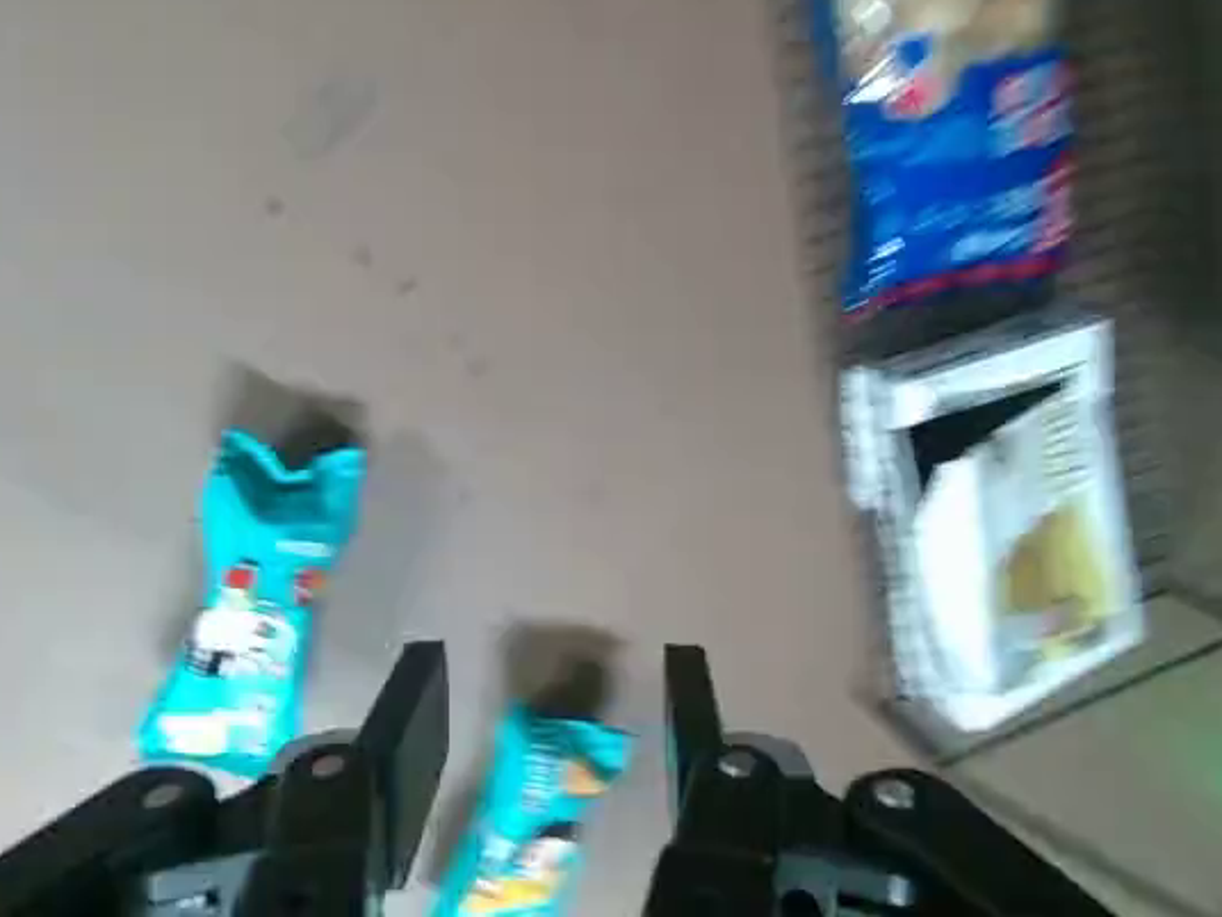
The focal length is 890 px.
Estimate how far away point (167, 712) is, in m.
0.309
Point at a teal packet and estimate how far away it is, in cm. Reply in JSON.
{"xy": [516, 861], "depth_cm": 35.5}
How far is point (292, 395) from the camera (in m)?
0.336
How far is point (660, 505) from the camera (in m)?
0.382
